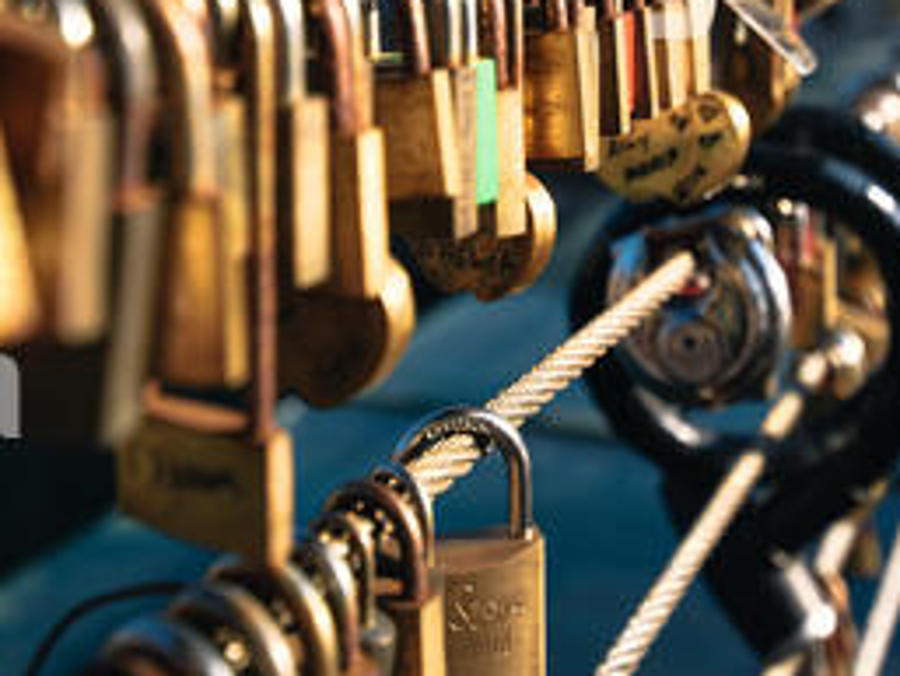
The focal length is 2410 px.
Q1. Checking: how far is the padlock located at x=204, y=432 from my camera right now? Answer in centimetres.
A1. Roughly 51.7 centimetres.

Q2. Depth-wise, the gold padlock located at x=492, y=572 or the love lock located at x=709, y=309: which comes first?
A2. Looks like the gold padlock.

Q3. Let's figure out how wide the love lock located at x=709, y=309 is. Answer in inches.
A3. Around 2.5 inches, I'd say.

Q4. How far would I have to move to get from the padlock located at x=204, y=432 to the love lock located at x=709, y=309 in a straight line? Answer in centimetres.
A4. Roughly 36.6 centimetres.

